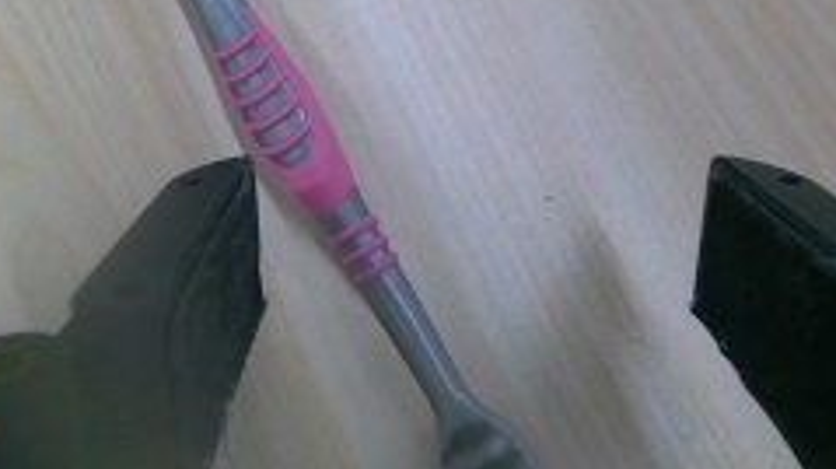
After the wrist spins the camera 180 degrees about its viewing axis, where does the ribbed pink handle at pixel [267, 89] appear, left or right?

Right.

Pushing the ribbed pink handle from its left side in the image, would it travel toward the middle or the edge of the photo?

The middle.

